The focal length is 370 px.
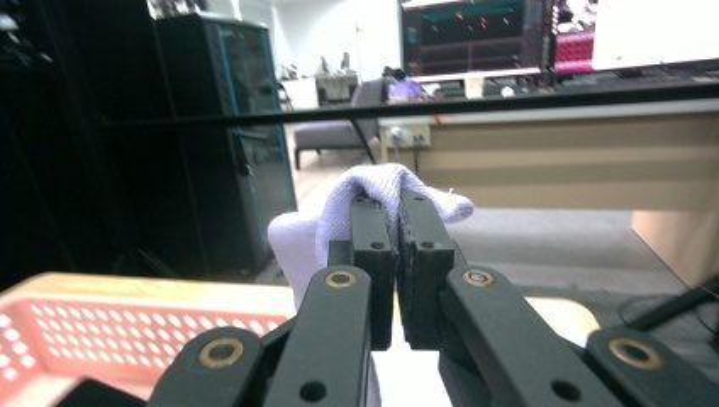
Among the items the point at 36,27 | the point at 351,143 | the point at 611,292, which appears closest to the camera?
the point at 36,27

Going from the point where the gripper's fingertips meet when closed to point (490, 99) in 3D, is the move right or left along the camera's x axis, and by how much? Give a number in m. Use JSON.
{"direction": "right", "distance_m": 0.337}

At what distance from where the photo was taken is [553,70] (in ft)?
5.01

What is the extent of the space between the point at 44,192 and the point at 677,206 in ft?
7.10

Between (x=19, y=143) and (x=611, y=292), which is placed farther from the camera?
(x=611, y=292)

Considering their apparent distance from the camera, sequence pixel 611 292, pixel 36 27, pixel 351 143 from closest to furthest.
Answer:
pixel 36 27
pixel 611 292
pixel 351 143

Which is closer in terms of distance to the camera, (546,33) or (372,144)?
(546,33)

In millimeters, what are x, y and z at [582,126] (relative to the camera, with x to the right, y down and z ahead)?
(753, -258, 1233)

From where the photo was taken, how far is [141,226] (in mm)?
1452

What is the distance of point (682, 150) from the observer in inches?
47.04

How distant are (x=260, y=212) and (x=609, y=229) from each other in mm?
1709

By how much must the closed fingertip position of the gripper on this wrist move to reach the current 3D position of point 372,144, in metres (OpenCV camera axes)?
(0.111, -0.527, 3.198)

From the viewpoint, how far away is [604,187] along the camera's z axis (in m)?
1.30

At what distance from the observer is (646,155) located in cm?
122.5

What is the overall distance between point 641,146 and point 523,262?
2.210 ft

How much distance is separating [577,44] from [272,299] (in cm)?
168.3

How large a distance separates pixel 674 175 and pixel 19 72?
2125 millimetres

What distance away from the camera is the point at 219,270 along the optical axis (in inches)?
60.80

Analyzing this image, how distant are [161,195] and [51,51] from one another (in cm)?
54.4

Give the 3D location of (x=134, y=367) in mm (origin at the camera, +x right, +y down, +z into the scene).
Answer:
(-202, 148, 329)

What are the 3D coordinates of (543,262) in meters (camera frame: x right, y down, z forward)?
(0.831, 0.265, 1.653)

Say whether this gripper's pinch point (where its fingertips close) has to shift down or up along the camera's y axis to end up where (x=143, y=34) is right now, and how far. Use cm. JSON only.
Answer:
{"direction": "up", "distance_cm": 53.0}

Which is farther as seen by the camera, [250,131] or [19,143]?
[250,131]

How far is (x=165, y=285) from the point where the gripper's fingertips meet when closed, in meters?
0.50

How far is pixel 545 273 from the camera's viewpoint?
5.126 feet

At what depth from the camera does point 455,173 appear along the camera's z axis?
4.575 ft

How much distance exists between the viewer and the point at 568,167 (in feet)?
4.25
